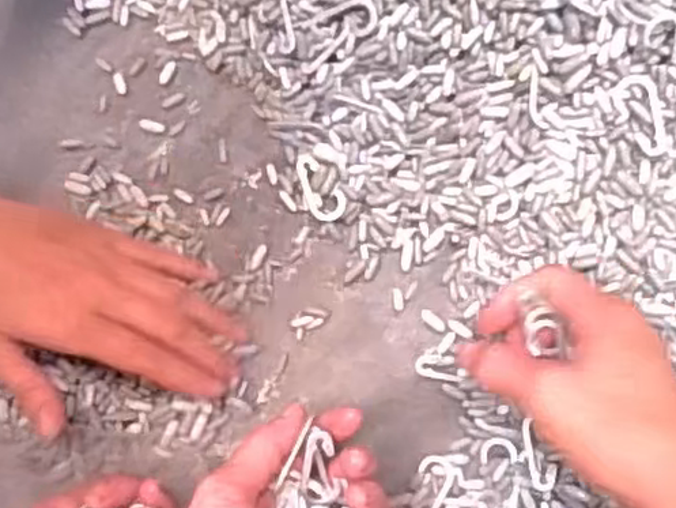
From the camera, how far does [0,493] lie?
0.422 metres

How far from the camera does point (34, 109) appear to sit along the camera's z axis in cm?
46.9

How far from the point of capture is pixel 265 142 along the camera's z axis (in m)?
0.463

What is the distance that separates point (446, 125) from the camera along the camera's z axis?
0.423 metres

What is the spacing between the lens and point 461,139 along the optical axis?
0.422 metres

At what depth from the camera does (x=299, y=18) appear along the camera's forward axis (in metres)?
0.433

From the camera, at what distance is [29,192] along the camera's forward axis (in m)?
0.454

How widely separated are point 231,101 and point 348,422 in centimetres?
19.5

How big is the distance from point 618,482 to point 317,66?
0.241 metres

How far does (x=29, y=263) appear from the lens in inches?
15.23

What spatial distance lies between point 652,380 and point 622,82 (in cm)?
13.8

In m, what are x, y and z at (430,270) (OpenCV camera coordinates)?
(0.046, 0.008, 0.442)

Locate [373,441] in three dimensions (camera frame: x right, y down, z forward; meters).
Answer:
(0.017, 0.092, 0.432)

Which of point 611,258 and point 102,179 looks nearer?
point 611,258

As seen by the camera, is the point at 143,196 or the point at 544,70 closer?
the point at 544,70

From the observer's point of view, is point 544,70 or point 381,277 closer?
point 544,70

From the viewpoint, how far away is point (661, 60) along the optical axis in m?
0.383

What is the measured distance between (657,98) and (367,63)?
0.134m

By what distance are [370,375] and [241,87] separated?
0.167 m

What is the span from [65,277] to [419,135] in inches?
7.01

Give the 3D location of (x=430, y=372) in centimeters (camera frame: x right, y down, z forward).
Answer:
(4.5, 5.8, 43.1)
